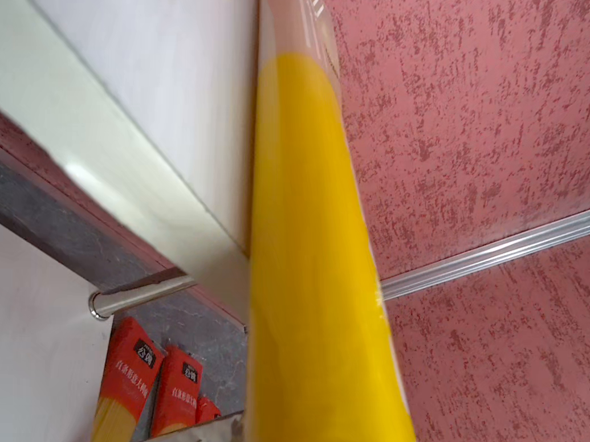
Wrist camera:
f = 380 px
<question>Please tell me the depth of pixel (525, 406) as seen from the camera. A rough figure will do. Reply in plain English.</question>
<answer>Pixel (525, 406) lies at roughly 66 centimetres from the camera.</answer>
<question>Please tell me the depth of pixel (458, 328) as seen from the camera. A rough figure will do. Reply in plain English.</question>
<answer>Pixel (458, 328) lies at roughly 77 centimetres from the camera.</answer>
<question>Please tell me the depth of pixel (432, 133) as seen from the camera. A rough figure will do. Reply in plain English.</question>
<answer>Pixel (432, 133) lies at roughly 54 centimetres from the camera.</answer>
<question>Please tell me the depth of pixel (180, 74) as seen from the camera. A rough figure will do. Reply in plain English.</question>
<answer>Pixel (180, 74) lies at roughly 9 centimetres from the camera.</answer>
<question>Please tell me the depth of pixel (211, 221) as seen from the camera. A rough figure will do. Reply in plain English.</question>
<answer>Pixel (211, 221) lies at roughly 8 centimetres from the camera.</answer>
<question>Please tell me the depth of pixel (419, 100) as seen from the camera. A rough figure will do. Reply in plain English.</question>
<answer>Pixel (419, 100) lies at roughly 49 centimetres from the camera.</answer>
